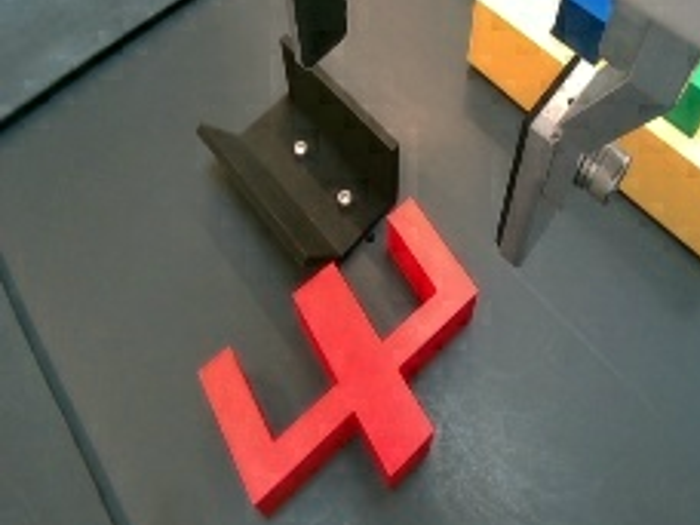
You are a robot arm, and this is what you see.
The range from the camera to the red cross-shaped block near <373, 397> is 11 in.
